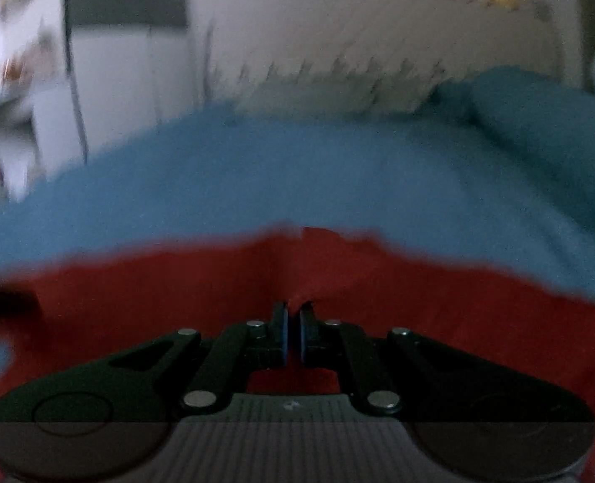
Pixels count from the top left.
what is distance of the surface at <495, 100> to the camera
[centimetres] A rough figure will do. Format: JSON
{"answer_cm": 66}
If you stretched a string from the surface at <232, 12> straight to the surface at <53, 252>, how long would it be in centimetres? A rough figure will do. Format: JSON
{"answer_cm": 140}
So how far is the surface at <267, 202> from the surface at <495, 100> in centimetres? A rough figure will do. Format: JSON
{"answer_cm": 69}
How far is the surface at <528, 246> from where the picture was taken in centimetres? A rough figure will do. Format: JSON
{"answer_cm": 31}
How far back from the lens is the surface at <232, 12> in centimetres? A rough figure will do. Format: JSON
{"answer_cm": 119}
